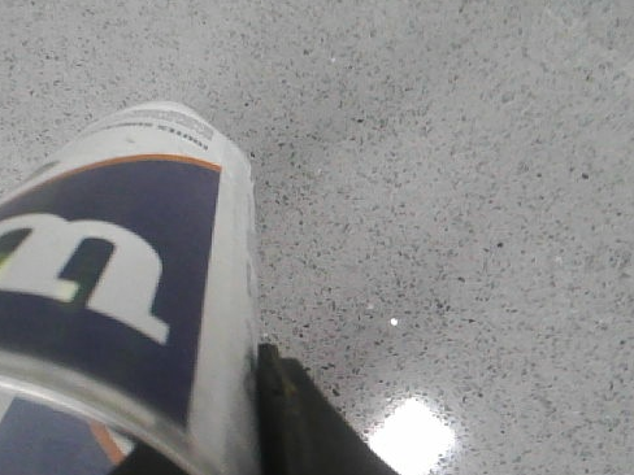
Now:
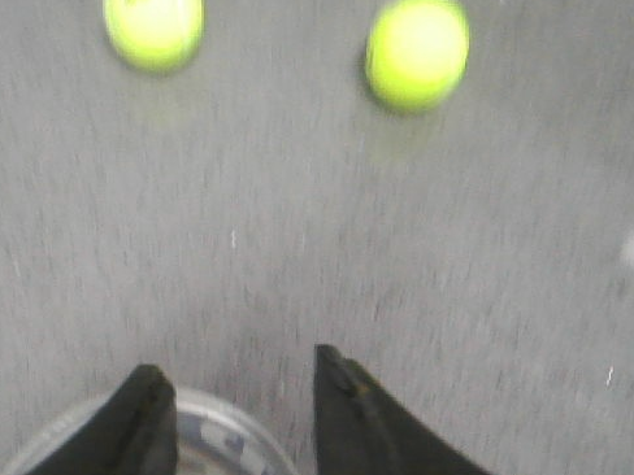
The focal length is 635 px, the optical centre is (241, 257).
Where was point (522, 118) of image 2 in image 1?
out of view
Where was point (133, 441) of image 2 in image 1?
on the gripper
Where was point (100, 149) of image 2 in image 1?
out of view
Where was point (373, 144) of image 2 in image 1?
out of view
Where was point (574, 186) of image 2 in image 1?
out of view
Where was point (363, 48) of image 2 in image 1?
out of view
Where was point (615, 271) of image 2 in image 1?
out of view
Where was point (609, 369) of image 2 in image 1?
out of view
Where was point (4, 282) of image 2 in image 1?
out of view
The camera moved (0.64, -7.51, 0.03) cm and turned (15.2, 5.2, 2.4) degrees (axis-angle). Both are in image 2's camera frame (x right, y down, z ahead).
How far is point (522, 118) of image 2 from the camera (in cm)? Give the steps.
In image 1: out of view, so can't triangulate
Depth ≈ 45.6 cm
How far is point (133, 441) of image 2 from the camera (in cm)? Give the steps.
In image 1: it moves with the camera, so can't triangulate
Depth ≈ 9.0 cm
